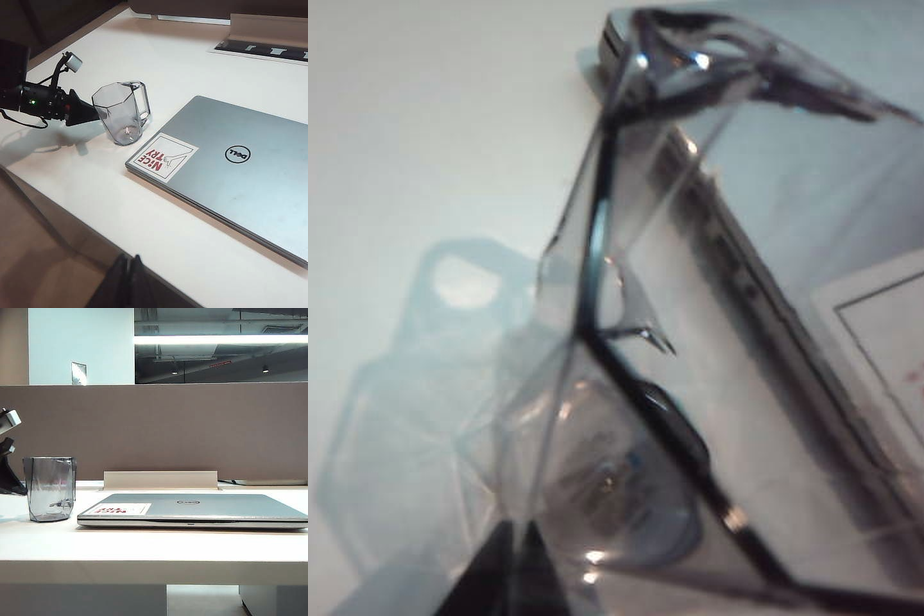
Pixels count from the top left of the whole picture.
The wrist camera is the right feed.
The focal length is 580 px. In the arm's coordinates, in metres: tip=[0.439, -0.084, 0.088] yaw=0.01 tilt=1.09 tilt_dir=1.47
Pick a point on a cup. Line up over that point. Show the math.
Cup: pixel (692, 322)
Spot straight below the gripper: (484, 586)
Error right in the picture ≈ 0.059 m
Error up in the picture ≈ 0.080 m
Picture right, in the arm's axes = (cos(yaw), sin(yaw)) = (cos(0.01), sin(0.01)) = (1.000, 0.010)
Picture up, in the arm's axes = (-sin(yaw), cos(yaw)) = (-0.010, 1.000)
Move = error right × picture right + error up × picture up = 0.059 × (1.000, 0.010) + 0.080 × (-0.010, 1.000) = (0.058, 0.081) m
Target = tip + move = (0.439, -0.084) + (0.058, 0.081) = (0.497, -0.003) m
Distance to move = √(0.058² + 0.081²) = 0.100 m
Lined up before moving (within 0.02 m)? 0.100 ≥ 0.02, so no
